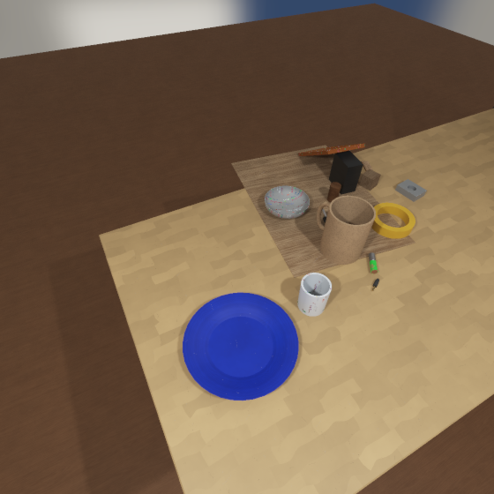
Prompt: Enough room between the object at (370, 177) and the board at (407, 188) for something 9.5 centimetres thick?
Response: nope

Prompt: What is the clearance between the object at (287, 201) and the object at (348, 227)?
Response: 4.6 centimetres

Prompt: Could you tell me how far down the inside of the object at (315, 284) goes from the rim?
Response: 6.6 centimetres

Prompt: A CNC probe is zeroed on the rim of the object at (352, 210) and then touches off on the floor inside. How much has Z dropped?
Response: 11.8 centimetres

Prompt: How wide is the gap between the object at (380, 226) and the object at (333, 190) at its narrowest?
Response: 9.2 centimetres

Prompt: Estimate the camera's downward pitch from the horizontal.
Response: 48 degrees

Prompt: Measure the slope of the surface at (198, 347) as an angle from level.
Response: 23 degrees

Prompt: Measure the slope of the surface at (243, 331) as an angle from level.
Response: 0 degrees

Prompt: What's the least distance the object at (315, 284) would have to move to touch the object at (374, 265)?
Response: 13.3 centimetres

